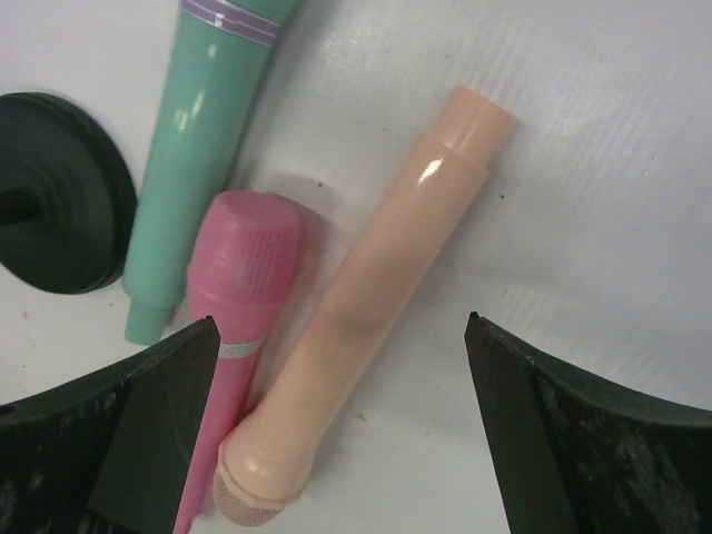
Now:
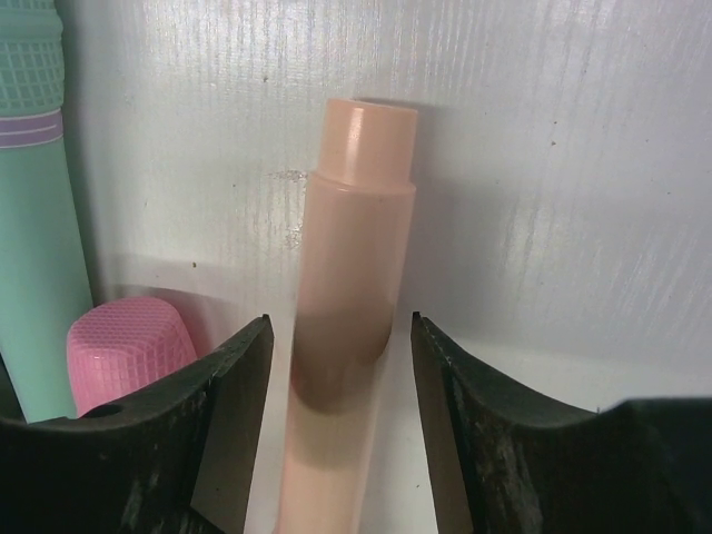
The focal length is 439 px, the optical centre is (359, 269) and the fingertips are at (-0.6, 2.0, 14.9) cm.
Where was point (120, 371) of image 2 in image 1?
[248, 238]
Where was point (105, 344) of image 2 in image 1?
[243, 214]
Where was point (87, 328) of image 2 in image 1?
[230, 200]
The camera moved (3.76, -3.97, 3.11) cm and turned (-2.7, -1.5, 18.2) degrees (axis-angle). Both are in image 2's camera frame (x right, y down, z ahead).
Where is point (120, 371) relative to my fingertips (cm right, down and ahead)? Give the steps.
In image 1: (248, 238)
Lens distortion: small
With the camera's turn undone = (248, 238) rotated by (2.7, 1.5, -18.2) degrees = (252, 252)
Disparity in x = 252 - 120 = 132 px
Pixels from centre = 252 - 359 = -107 px
Depth = (focal length * move right - pixels from centre * move ahead) / disparity = (439 * 3.76 - (-107) * 3.11) / 132 = (1650.64 - (-332.77)) / 132 = 1983.41 / 132 = 15.0 cm
Right of the camera = (x - centre x) * depth / focal length = (120 - 359) * 15.0 / 439 = -8.2 cm
Down from the camera = (y - centre y) * depth / focal length = (371 - 269) * 15.0 / 439 = 3.5 cm
From the fingertips = (right, down, depth) - fingertips = (-8.2, 3.5, 15.0) - (-0.6, 2.0, 14.9) = (-7.6, 1.5, 0.1) cm
Between the fingers? no
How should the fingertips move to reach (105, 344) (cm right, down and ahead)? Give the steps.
In image 1: (243, 214)
Lens distortion: small
With the camera's turn undone = (243, 214) rotated by (2.7, 1.5, -18.2) degrees = (240, 231)
Disparity in x = 240 - 105 = 135 px
Pixels from centre = 240 - 359 = -119 px
Depth = (focal length * move right - pixels from centre * move ahead) / disparity = (439 * 3.76 - (-119) * 3.11) / 135 = (1650.64 - (-370.09)) / 135 = 2020.73 / 135 = 15.0 cm
Right of the camera = (x - centre x) * depth / focal length = (105 - 359) * 15.0 / 439 = -8.7 cm
Down from the camera = (y - centre y) * depth / focal length = (344 - 269) * 15.0 / 439 = 2.6 cm
From the fingertips = (right, down, depth) - fingertips = (-8.7, 2.6, 15.0) - (-0.6, 2.0, 14.9) = (-8.1, 0.6, 0.1) cm
Between the fingers? no
